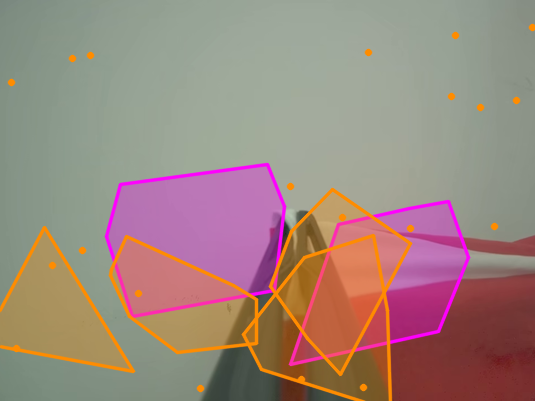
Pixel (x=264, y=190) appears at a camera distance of 0.415 m.
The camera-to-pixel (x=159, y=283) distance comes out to 0.288 m.
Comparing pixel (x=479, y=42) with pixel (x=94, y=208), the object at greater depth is pixel (x=479, y=42).
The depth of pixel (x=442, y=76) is 0.437 m.
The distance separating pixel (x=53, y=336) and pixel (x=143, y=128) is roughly 0.255 m.
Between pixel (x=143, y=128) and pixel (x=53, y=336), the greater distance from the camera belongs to pixel (x=143, y=128).
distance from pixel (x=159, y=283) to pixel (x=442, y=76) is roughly 0.530 m
